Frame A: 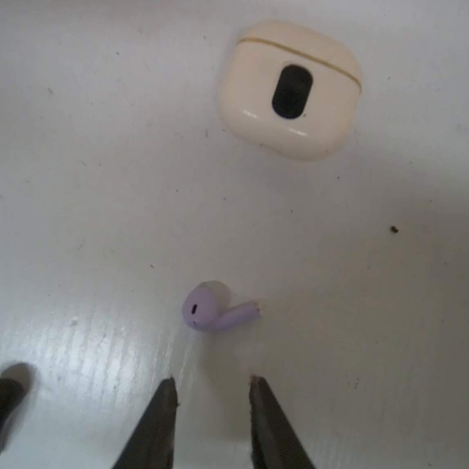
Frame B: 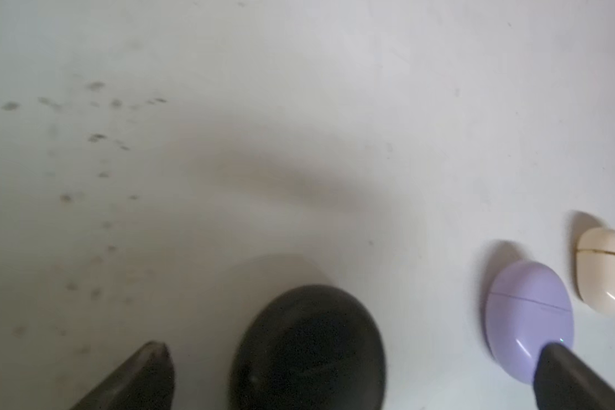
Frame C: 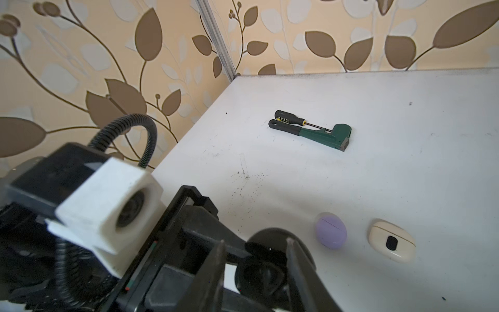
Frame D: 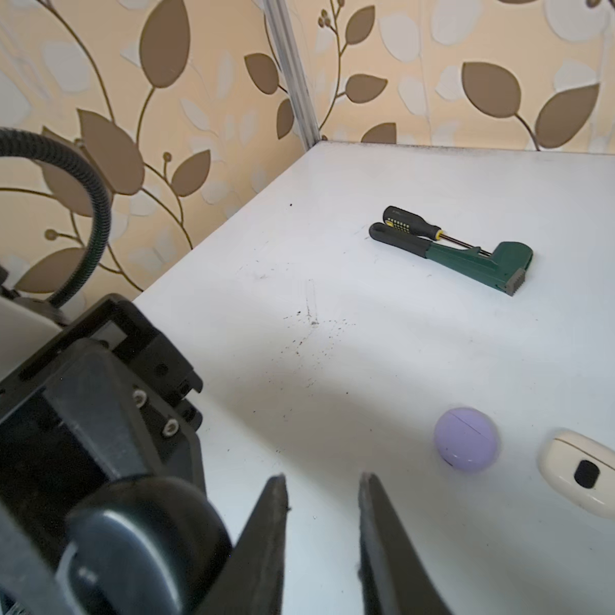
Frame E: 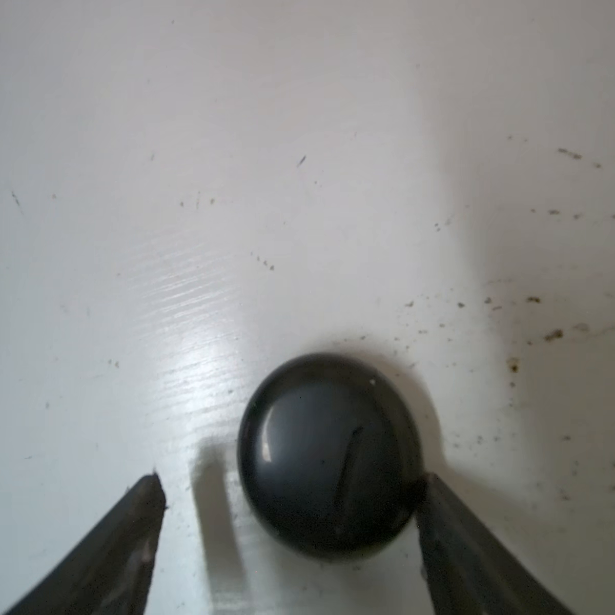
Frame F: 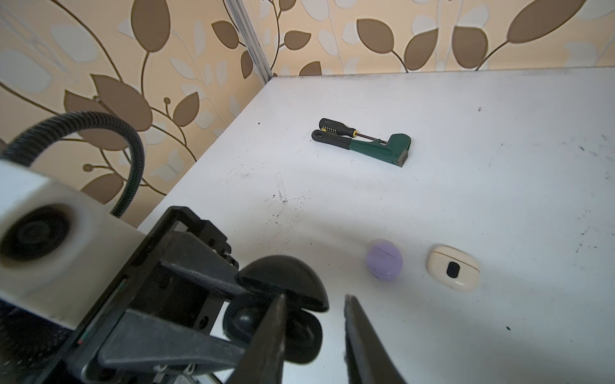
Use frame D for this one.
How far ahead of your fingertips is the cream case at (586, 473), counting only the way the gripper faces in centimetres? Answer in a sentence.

In the gripper's forward direction, the gap from the tips to the cream case at (586, 473) measures 10.8 centimeters.

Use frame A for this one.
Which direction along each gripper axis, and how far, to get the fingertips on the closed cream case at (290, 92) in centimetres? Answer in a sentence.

Relative to the gripper's fingertips, the closed cream case at (290, 92) is positioned 2.9 centimeters right, 8.8 centimeters up and 5.3 centimeters forward.

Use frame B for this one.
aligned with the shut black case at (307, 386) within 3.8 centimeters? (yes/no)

Yes.

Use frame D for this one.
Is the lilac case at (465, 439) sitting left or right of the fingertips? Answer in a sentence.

To reach the lilac case at (465, 439), the hand has to go right.

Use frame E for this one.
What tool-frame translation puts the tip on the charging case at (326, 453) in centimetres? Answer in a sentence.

Getting the fingertips onto the charging case at (326, 453) requires moving 1.1 centimeters right, 1.6 centimeters up and 0.0 centimeters back.

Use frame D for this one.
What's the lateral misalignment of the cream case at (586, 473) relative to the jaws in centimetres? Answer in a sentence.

Lining my fingers up with the cream case at (586, 473) takes a sideways move of 19.2 centimeters right.

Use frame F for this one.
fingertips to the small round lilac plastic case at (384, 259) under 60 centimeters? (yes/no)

Yes.

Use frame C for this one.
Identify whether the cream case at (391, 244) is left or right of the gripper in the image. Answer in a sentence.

Measured against the claw, the cream case at (391, 244) lies right.

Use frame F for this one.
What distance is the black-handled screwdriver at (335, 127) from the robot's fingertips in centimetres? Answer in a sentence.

The Euclidean distance from the gripper fingertips to the black-handled screwdriver at (335, 127) is 43.5 centimeters.

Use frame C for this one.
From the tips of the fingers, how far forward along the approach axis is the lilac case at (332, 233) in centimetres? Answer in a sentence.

The forward offset of the lilac case at (332, 233) from the gripper's fingertips along the tool axis is 15.0 centimeters.

